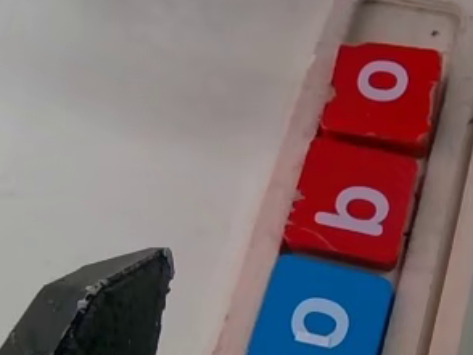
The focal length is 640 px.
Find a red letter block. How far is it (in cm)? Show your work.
Location: (385, 84)
Endpoints: (333, 81), (437, 105)
Apparent size = √((437 − 333)² + (105 − 81)²) = 107 px
Actual size ≈ 3.0 cm
Distance = focal length × actual size / apparent size = 640 × 3.0 / 107 = 17.9 cm
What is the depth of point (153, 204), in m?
0.185
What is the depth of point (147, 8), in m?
0.211
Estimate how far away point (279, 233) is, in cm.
17.2
